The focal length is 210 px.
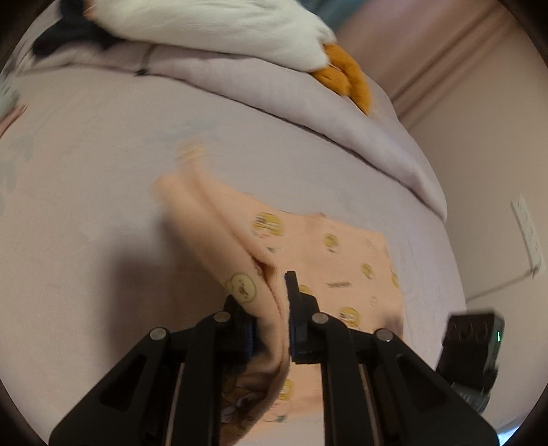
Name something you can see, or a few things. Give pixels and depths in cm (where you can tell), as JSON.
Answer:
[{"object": "rolled pale duvet", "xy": [308, 102], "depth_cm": 35.5}, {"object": "shirt", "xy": [342, 260], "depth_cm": 26.8}, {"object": "socket", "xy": [527, 233]}]

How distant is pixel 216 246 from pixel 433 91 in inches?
63.98

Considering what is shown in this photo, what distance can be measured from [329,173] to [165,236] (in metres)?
0.282

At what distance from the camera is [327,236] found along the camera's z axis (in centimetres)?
27.5

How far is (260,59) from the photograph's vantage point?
0.304 metres

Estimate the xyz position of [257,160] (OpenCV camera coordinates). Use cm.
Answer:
(-2.5, -9.0, 27.8)

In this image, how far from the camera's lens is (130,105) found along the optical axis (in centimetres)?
21.0

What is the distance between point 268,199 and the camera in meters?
0.255

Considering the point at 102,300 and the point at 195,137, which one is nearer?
the point at 102,300

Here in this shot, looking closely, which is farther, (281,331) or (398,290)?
(398,290)

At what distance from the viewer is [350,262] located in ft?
0.903

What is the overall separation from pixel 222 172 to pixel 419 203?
0.637 metres

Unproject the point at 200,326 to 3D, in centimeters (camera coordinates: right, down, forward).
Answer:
(-2.9, 3.8, 7.2)

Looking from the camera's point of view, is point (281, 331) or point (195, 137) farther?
point (195, 137)

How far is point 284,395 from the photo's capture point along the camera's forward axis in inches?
5.91

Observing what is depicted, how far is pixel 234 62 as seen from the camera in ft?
0.935

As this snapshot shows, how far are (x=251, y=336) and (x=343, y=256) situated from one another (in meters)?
0.225

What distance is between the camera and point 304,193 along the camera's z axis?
29.3 centimetres
